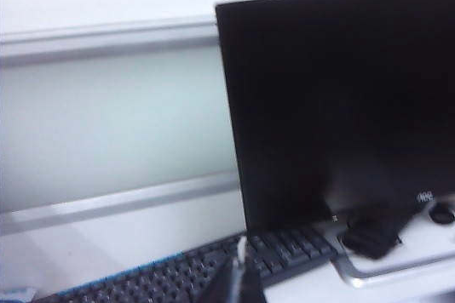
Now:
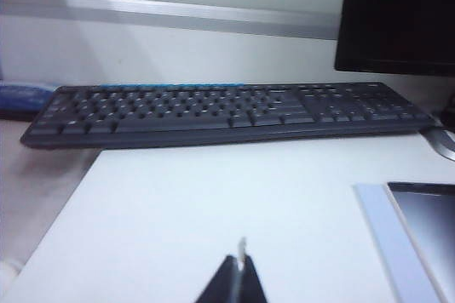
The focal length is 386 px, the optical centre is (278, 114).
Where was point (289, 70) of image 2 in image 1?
[220, 220]
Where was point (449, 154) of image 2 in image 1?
[352, 281]
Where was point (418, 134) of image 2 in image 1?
[328, 262]
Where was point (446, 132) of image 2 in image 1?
[348, 257]
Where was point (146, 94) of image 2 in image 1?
[99, 293]
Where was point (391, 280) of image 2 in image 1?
out of view
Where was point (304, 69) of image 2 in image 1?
[232, 216]
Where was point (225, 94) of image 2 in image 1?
[166, 271]
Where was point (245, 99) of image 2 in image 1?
[184, 273]
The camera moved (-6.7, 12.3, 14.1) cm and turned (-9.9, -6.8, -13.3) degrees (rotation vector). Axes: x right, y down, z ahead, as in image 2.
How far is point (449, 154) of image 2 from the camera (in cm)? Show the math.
In image 1: (352, 281)
Lens distortion: small
Without the rotation = (352, 281) rotated by (9.9, 6.8, 13.3) degrees = (363, 227)
Shift in x = 363 − 449 = -86 px
Pixels from centre = 363 − 278 = 85 px
Depth = (focal length × move right − pixels from centre × move ahead) ÷ shift = (386 × (-6.7) − 85 × 14.1) ÷ (-86) = (-2586.2 − 1198.5) ÷ (-86) = -3784.7 ÷ (-86) = 44.0 cm
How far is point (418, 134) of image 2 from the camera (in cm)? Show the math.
In image 1: (328, 262)
Lens distortion: small
Without the rotation = (328, 262) rotated by (9.9, 6.8, 13.3) degrees = (344, 204)
Shift in x = 344 − 418 = -74 px
Pixels from centre = 344 − 278 = 66 px
Depth = (focal length × move right − pixels from centre × move ahead) ÷ shift = (386 × (-6.7) − 66 × 14.1) ÷ (-74) = (-2586.2 − 930.6) ÷ (-74) = -3516.8 ÷ (-74) = 47.5 cm
